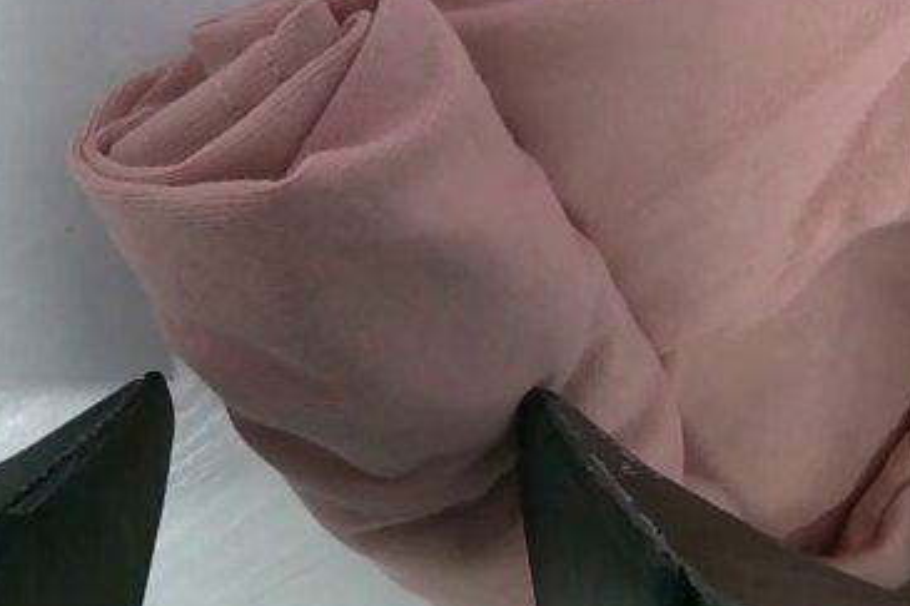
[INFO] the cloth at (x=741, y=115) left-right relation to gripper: Right.
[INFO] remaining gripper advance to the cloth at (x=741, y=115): 3.3 centimetres.
